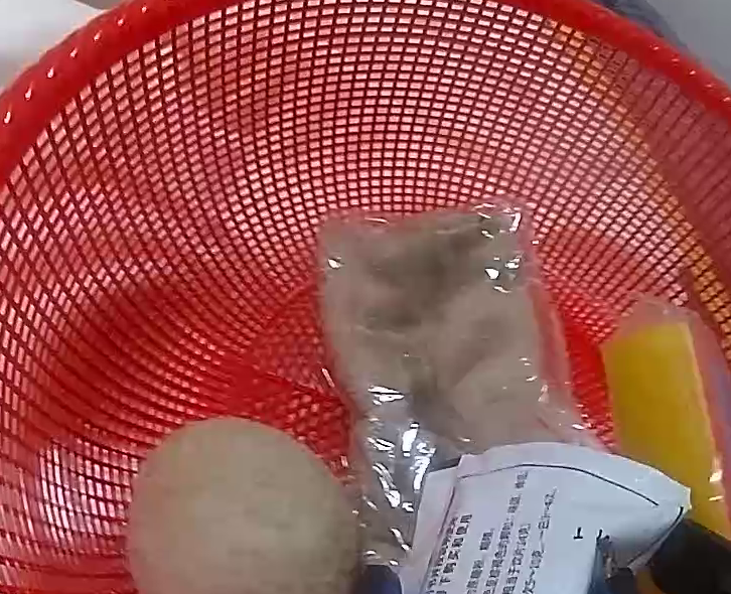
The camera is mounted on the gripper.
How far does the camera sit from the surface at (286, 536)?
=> approximately 14 cm
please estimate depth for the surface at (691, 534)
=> approximately 11 cm
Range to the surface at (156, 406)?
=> approximately 20 cm
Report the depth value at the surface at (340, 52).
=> approximately 24 cm
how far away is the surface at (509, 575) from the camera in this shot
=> approximately 10 cm
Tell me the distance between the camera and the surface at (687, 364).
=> approximately 14 cm
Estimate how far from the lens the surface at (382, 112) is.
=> approximately 26 cm
